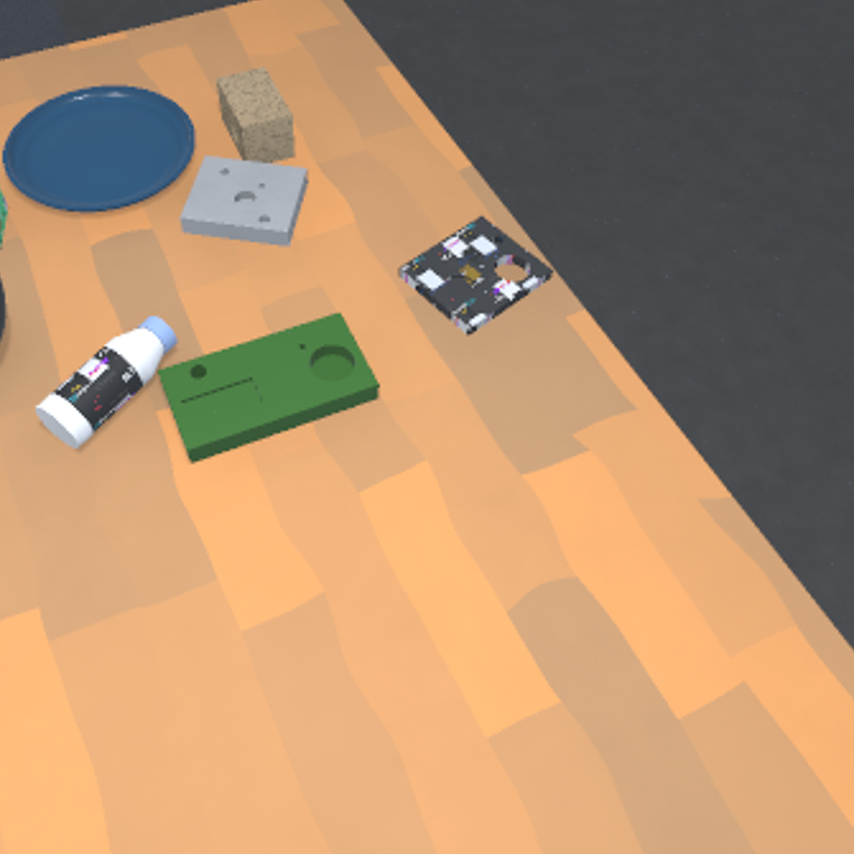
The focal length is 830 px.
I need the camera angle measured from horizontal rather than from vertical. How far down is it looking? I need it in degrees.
~57 degrees

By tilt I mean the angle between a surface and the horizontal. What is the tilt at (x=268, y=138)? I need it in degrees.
~90 degrees

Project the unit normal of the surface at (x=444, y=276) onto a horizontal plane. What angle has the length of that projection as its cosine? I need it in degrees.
~83 degrees

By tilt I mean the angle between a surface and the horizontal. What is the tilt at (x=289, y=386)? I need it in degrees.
~0 degrees

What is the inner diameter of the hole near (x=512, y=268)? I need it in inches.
~1.2 in

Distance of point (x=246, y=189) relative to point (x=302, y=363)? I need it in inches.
~8.2 in

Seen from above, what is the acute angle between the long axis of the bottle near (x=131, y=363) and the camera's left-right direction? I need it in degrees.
~57 degrees

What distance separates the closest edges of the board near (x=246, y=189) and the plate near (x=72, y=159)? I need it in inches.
~0.5 in

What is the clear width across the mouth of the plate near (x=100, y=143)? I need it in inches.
~6.8 in

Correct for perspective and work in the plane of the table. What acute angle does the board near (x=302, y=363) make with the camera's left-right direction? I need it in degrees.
~26 degrees

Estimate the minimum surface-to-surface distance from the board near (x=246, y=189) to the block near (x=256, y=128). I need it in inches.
~0.4 in

